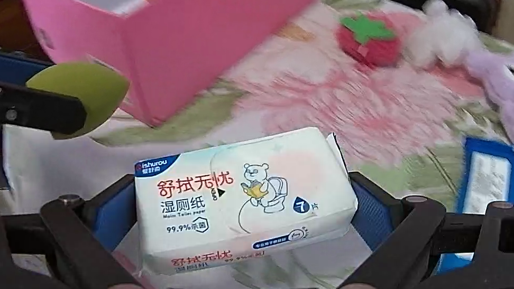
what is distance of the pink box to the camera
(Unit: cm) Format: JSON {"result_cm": 30.4}
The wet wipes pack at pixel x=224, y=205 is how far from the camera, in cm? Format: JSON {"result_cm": 12.4}
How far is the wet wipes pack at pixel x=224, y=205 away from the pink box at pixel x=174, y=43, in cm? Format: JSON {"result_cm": 20.0}
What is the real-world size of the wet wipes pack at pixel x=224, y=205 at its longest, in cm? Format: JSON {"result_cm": 7.1}
